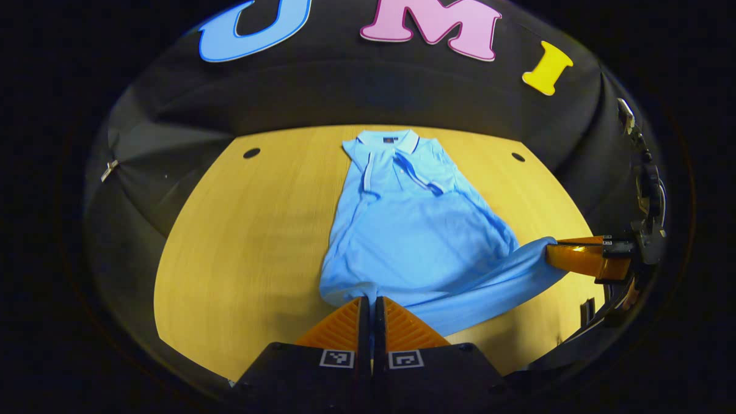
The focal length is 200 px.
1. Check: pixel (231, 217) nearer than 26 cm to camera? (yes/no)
No
